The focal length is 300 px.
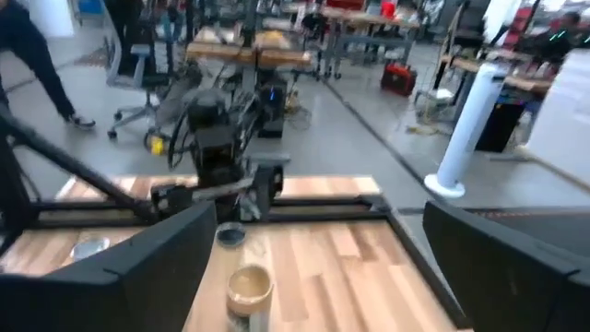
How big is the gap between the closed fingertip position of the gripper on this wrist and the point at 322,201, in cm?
59.6

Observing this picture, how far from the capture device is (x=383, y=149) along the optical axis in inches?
107.35

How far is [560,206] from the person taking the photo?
218.0cm

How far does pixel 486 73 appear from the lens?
181.2cm

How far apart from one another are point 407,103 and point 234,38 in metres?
2.720

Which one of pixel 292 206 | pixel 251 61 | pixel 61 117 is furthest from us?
pixel 61 117

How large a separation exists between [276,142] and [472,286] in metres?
2.555

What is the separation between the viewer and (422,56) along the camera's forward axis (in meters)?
4.903

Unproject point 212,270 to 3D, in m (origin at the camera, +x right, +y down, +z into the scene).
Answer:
(-0.139, 0.184, 0.519)

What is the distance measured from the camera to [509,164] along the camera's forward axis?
2.714 m

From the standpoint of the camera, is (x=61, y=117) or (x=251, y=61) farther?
(x=61, y=117)

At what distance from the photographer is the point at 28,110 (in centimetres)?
269.7

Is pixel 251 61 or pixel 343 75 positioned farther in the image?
pixel 343 75

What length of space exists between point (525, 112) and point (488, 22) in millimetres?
1229

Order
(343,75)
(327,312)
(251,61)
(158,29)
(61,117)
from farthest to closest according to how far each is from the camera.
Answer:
(343,75) > (61,117) > (158,29) > (251,61) > (327,312)

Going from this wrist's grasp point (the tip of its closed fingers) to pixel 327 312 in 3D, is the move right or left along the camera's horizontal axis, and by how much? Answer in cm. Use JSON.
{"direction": "right", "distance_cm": 4.4}

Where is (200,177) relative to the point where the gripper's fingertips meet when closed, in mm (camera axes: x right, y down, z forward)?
(-135, -1, 294)

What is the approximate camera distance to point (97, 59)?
4.319 m

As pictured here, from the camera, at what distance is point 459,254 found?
0.287 ft

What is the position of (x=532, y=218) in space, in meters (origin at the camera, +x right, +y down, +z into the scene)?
(1.598, 0.358, 1.985)

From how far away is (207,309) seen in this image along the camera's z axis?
0.455 meters

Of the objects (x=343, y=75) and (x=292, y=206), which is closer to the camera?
(x=292, y=206)

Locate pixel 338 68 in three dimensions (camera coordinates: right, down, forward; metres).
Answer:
(0.728, -1.522, 4.773)

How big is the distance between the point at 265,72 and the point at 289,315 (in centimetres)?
233.4

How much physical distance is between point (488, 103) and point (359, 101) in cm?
208.2

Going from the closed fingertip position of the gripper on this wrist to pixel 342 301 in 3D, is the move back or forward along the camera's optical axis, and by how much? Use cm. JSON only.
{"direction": "forward", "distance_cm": 38.4}

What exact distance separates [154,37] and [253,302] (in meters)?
2.043
